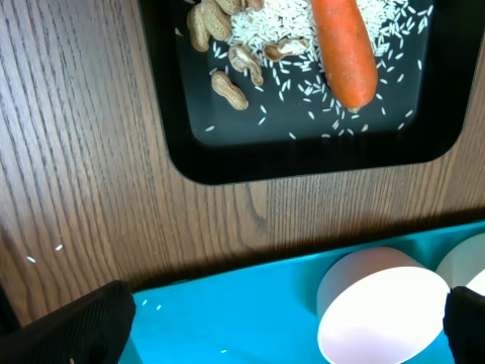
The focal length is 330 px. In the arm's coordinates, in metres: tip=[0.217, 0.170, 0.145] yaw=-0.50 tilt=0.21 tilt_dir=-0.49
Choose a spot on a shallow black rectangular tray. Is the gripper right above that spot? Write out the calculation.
Shallow black rectangular tray: pixel (245, 153)
Where the gripper would land: (243, 138)
Offset right in the image ≈ 0.001 m
Offset up in the image ≈ -0.010 m
Image right, in the arm's axes = (cos(yaw), sin(yaw)) = (cos(-0.50), sin(-0.50)) = (0.878, -0.479)
Image up, in the arm's axes = (-sin(yaw), cos(yaw)) = (0.479, 0.878)
Move = offset right × image right + offset up × image up = 0.001 × (0.878, -0.479) + (-0.010) × (0.479, 0.878) = (-0.004, -0.009) m
Goal = tip + move = (0.217, 0.170) + (-0.004, -0.009) = (0.213, 0.161) m
Length of the move = √((-0.004)² + (-0.009)²) = 0.010 m
Lined up (within 0.02 m)? 0.010 < 0.02, so yes
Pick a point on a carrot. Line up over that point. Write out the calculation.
Carrot: pixel (346, 47)
Where the gripper would land: (243, 138)
Offset right in the image ≈ 0.059 m
Offset up in the image ≈ 0.061 m
Image right, in the arm's axes = (cos(yaw), sin(yaw)) = (cos(-0.50), sin(-0.50)) = (0.878, -0.479)
Image up, in the arm's axes = (-sin(yaw), cos(yaw)) = (0.479, 0.878)
Move = offset right × image right + offset up × image up = 0.059 × (0.878, -0.479) + 0.061 × (0.479, 0.878) = (0.081, 0.025) m
Goal = tip + move = (0.217, 0.170) + (0.081, 0.025) = (0.298, 0.195) m
Length of the move = √(0.081² + 0.025²) = 0.085 m
Lined up before moving (within 0.02 m)? 0.085 ≥ 0.02, so no
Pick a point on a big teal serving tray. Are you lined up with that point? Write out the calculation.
Big teal serving tray: pixel (231, 317)
Where the gripper would land: (243, 138)
Offset right in the image ≈ -0.019 m
Offset up in the image ≈ -0.171 m
Image right, in the arm's axes = (cos(yaw), sin(yaw)) = (cos(-0.50), sin(-0.50)) = (0.878, -0.479)
Image up, in the arm's axes = (-sin(yaw), cos(yaw)) = (0.479, 0.878)
Move = offset right × image right + offset up × image up = -0.019 × (0.878, -0.479) + (-0.171) × (0.479, 0.878) = (-0.099, -0.141) m
Goal = tip + move = (0.217, 0.170) + (-0.099, -0.141) = (0.118, 0.029) m
Length of the move = √((-0.099)² + (-0.141)²) = 0.172 m
Lined up (within 0.02 m)? 0.172 ≥ 0.02, so no
